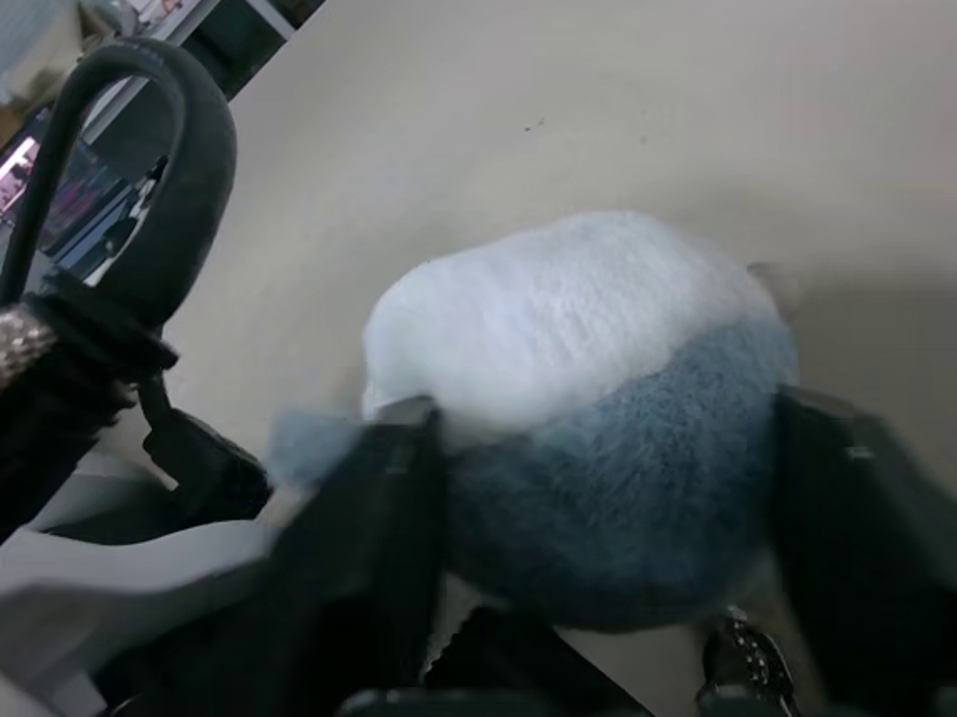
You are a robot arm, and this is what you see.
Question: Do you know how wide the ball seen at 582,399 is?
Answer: 5.9 cm

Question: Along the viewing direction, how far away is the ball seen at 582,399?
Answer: 8.5 cm

